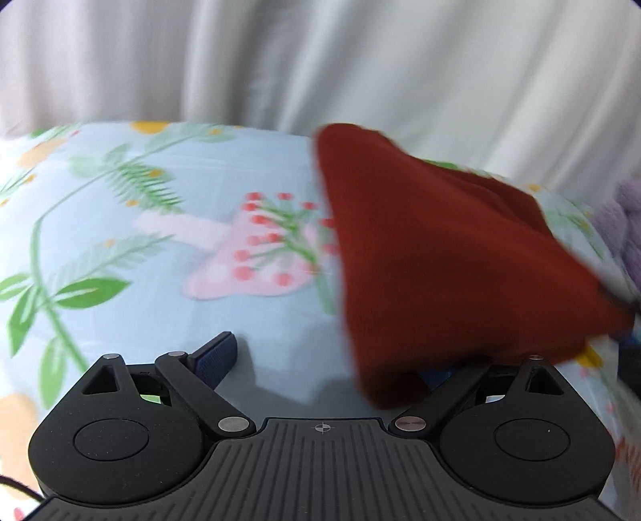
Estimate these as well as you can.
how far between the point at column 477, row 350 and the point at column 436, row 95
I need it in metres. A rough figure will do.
0.38

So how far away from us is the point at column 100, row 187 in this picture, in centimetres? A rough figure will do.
21

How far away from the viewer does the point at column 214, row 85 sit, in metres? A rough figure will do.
0.29

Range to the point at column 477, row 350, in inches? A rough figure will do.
4

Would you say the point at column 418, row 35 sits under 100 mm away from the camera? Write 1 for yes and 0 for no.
0

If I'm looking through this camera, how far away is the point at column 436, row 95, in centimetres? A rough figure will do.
35

